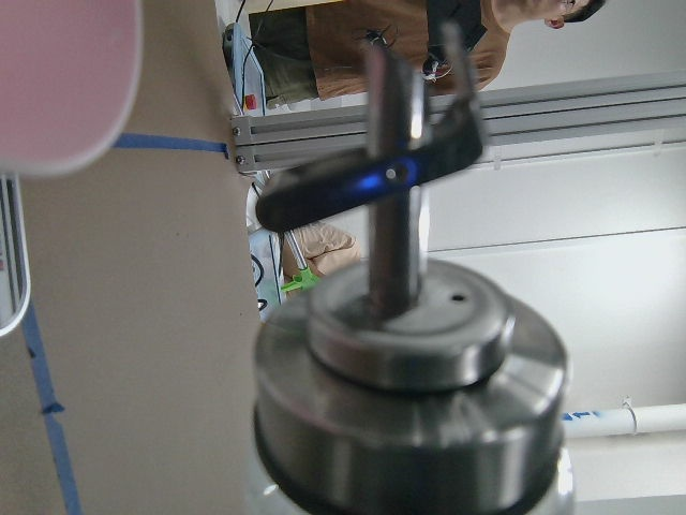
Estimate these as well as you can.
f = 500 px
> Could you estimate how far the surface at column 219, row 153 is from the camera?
~0.529 m.
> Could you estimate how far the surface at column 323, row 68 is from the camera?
~1.565 m.
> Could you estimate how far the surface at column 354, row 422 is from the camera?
~0.117 m.
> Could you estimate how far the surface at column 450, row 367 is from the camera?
~0.119 m.
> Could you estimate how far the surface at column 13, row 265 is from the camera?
~0.219 m.
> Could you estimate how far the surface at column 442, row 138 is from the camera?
~0.133 m.
